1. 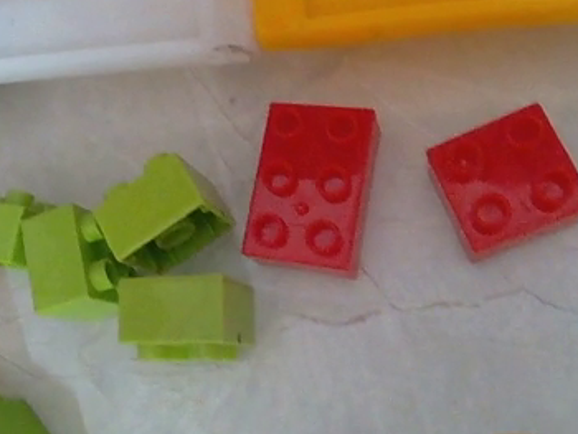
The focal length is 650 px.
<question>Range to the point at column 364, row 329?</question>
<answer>19.7 cm.</answer>
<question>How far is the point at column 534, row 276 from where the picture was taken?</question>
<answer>19.1 cm.</answer>
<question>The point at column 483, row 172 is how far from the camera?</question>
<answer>18.1 cm.</answer>
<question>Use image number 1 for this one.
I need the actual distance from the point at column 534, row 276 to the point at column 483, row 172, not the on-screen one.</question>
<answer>3.4 cm.</answer>
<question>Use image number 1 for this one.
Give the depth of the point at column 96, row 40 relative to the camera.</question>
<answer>19.9 cm.</answer>
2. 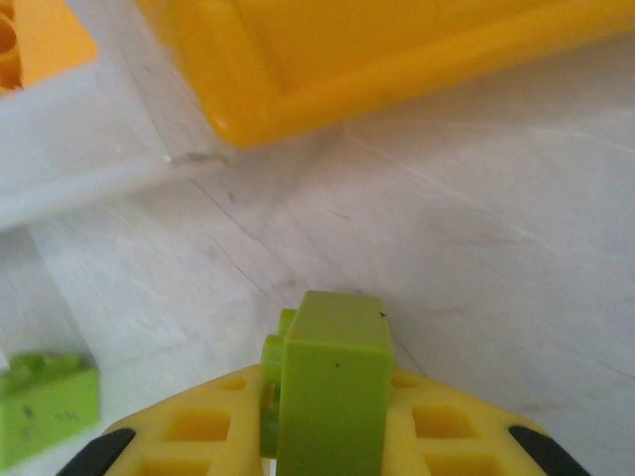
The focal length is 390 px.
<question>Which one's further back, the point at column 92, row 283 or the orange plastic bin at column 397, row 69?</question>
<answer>The point at column 92, row 283.</answer>
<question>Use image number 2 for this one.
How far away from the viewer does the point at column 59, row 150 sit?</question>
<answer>8.6 cm.</answer>
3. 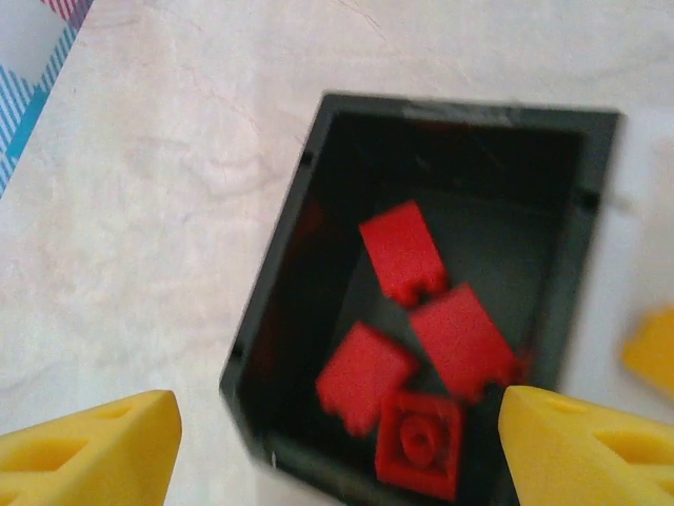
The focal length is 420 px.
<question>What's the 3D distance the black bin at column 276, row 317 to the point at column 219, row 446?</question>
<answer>12.2 cm.</answer>
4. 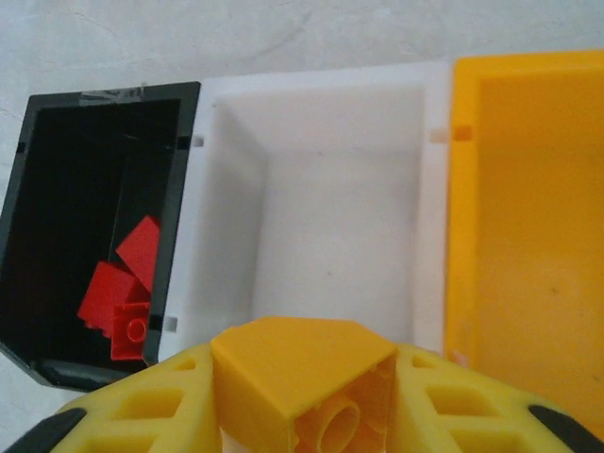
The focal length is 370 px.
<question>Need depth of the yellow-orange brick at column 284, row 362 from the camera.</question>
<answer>7.7 cm.</answer>
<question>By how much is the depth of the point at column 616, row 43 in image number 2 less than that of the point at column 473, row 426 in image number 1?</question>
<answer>9.7 cm.</answer>
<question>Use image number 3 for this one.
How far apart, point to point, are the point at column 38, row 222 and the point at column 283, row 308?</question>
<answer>32.7 cm.</answer>
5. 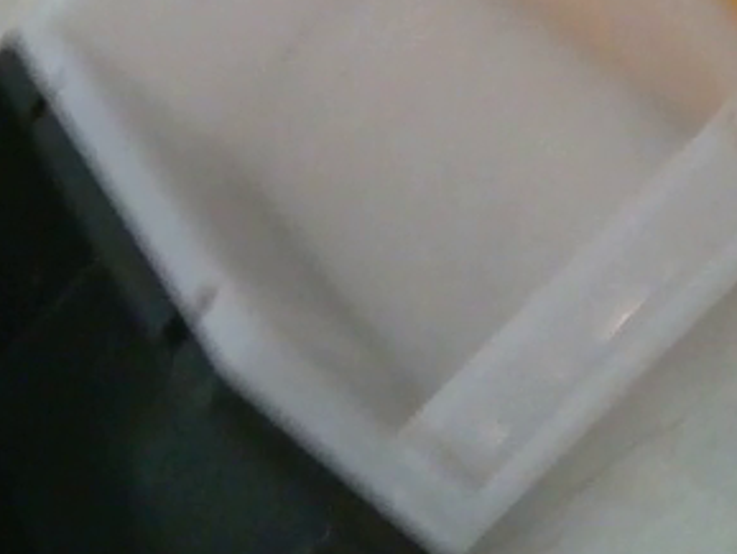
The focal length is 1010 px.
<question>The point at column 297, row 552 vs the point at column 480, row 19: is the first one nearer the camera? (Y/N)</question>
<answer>Y.</answer>
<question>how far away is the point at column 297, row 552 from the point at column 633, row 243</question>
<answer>9.6 cm.</answer>
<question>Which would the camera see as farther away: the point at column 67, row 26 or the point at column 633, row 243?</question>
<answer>The point at column 67, row 26.</answer>
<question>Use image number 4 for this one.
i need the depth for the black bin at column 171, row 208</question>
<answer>18.1 cm.</answer>
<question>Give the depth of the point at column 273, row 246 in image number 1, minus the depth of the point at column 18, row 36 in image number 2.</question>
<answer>9.2 cm.</answer>
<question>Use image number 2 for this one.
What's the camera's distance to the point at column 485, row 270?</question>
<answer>9.5 cm.</answer>
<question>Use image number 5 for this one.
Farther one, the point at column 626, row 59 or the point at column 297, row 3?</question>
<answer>The point at column 297, row 3.</answer>
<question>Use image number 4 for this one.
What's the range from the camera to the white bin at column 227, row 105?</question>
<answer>19.5 cm.</answer>
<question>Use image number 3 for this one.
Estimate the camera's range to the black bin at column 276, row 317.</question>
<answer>18.4 cm.</answer>
